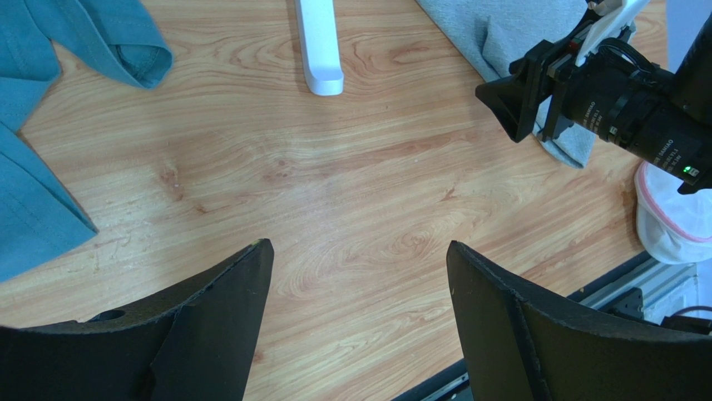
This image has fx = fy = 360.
Query: Looking at the image, how far left or right of the fingertips is the cloth at pixel <104, 29> (inches)?
Result: Left 6.9 inches
Query: Quick check: fingertips to the cloth at pixel <104, 29>, along the approach axis, how far (inches)?
Result: ~6.5 inches
